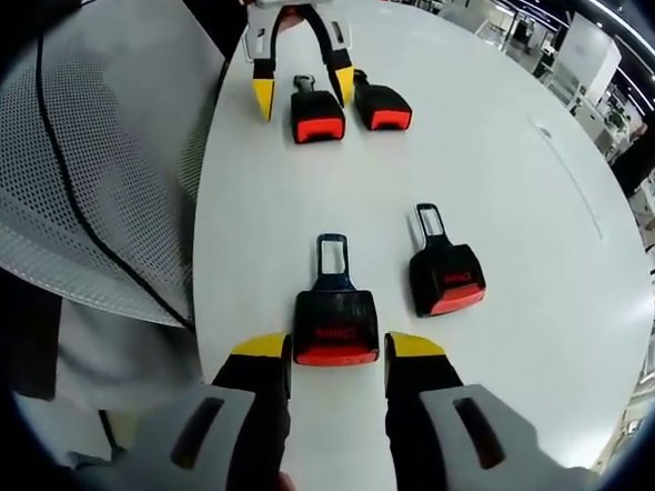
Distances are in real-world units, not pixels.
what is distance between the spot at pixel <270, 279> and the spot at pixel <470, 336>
My estimate is 166mm.
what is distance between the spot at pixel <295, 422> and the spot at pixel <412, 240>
My estimate is 168mm.
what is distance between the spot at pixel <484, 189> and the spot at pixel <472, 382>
My estimate is 205mm.
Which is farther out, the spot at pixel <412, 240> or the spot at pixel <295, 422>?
The spot at pixel <412, 240>, it's more distant.
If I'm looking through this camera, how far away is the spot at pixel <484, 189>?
It's roughly 224mm from the lens.
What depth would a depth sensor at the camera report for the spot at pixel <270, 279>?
Looks like 168mm.
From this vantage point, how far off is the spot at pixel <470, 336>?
I'd estimate 157mm.
